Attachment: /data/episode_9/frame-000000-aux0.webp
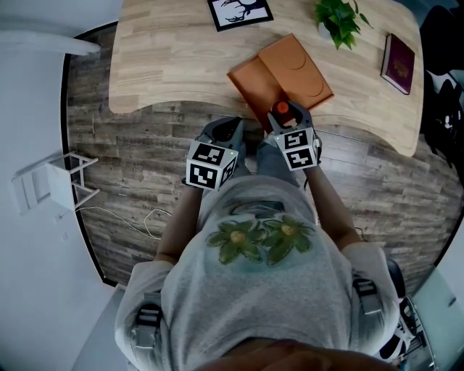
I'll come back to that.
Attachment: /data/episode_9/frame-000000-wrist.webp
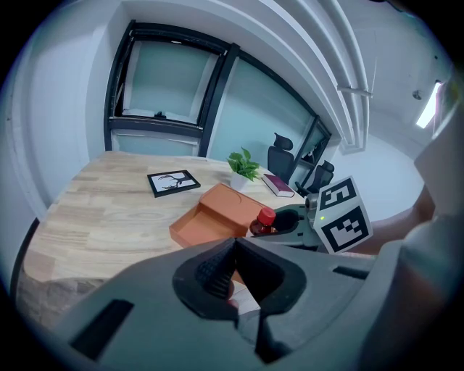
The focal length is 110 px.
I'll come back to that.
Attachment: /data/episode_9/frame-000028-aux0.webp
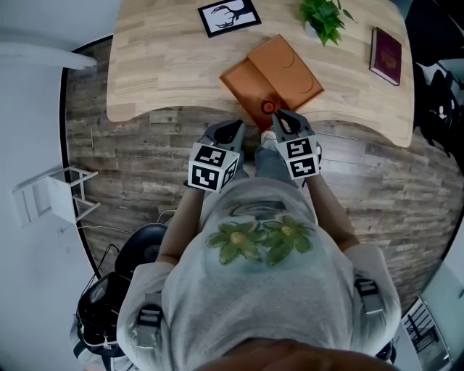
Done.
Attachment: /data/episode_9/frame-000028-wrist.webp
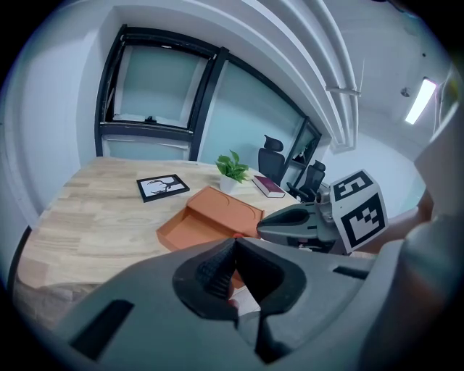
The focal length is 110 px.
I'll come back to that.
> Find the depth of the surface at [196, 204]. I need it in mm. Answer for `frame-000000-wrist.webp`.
319 millimeters
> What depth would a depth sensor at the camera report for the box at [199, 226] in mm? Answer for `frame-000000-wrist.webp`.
317 millimeters
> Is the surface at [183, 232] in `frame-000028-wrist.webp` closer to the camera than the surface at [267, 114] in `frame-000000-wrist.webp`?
yes
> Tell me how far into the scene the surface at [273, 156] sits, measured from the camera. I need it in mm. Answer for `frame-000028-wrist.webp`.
1243 millimeters
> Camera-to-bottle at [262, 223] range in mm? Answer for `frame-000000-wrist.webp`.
192 millimeters
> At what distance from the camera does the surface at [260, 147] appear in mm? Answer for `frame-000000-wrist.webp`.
1434 millimeters
